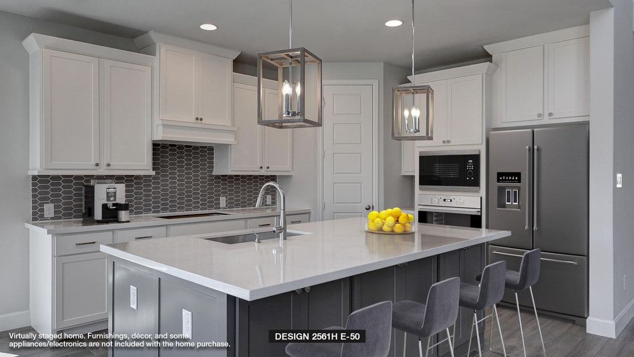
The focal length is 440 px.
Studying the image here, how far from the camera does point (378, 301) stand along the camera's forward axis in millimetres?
2490

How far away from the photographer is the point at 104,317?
3643 mm

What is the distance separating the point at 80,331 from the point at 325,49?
3507 millimetres

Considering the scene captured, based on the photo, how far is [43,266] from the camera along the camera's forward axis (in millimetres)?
3496

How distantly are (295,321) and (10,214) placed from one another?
3.00 metres

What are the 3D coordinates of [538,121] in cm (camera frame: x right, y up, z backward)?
(217, 56, -429)

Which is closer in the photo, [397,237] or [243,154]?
[397,237]

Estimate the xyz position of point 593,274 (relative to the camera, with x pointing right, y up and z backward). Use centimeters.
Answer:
(232, -81, -370)

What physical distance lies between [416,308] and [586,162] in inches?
97.1

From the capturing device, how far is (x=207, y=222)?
170 inches

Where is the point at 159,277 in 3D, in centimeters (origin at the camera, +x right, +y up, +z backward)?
(-77, -48, -214)

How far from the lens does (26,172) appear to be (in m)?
3.77

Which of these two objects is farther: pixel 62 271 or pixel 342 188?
pixel 342 188

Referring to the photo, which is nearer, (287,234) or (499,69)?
(287,234)

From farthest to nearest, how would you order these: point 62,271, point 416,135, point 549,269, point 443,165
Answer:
1. point 443,165
2. point 549,269
3. point 62,271
4. point 416,135

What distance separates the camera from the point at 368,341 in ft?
5.41

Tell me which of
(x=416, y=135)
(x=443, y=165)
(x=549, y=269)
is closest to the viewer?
(x=416, y=135)

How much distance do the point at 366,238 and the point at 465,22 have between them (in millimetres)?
2336

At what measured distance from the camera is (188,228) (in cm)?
414

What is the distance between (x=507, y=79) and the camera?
4.48 meters

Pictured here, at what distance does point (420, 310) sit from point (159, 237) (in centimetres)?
258

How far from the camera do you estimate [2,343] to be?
3.35 m

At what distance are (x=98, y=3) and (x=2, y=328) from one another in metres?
2.75
